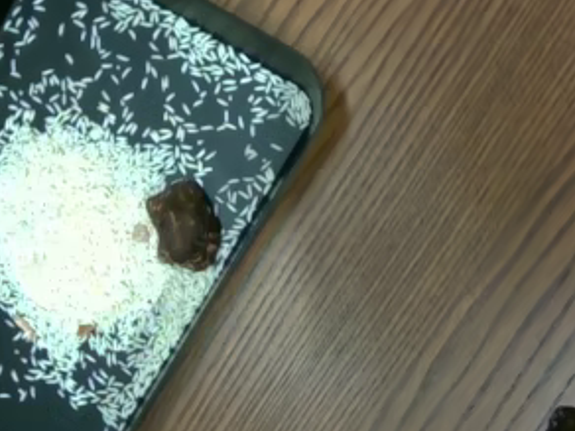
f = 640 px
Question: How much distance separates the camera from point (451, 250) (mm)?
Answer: 307 mm

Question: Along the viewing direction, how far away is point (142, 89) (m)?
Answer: 0.316 m

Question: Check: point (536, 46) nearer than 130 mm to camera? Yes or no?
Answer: no

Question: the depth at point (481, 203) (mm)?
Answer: 305 mm

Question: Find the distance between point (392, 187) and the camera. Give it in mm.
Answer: 308 mm

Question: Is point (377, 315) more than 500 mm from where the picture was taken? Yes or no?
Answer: no

